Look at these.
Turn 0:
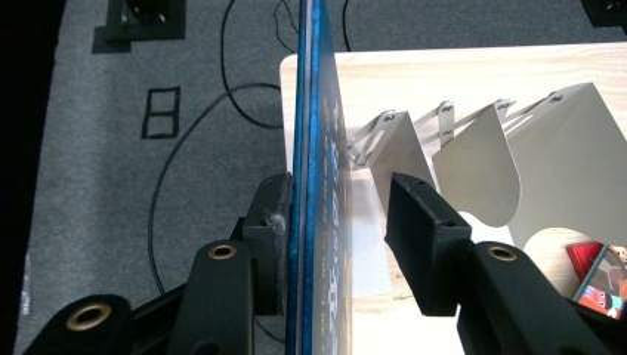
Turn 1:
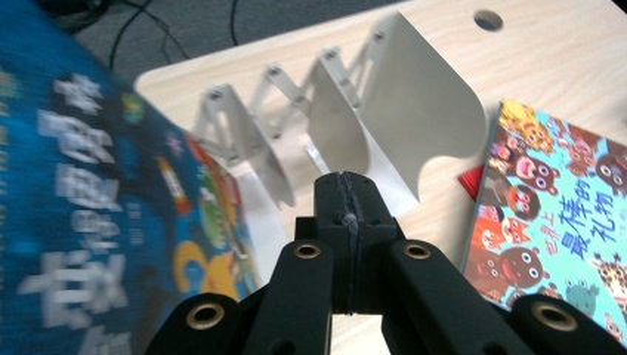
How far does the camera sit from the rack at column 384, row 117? Somewhere near 37.2 centimetres.
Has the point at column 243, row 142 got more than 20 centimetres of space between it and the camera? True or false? true
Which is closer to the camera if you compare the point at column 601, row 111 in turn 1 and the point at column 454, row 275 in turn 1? The point at column 454, row 275 in turn 1, it seems.
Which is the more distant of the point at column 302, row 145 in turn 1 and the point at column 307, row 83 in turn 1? That's the point at column 302, row 145 in turn 1.
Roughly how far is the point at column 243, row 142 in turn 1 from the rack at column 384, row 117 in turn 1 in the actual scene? roughly 16.4 centimetres
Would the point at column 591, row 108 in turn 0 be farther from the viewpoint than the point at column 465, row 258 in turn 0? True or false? true
